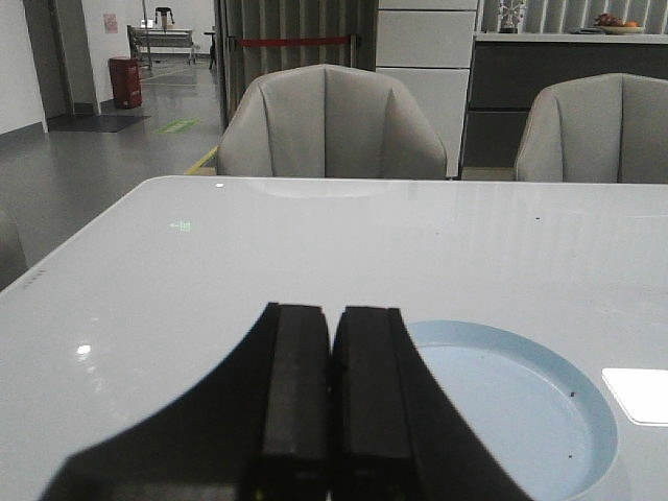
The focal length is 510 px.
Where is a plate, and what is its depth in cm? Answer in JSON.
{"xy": [522, 408], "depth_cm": 37.1}
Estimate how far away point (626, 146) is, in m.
1.058
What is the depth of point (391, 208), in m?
0.766
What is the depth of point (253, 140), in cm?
107.5
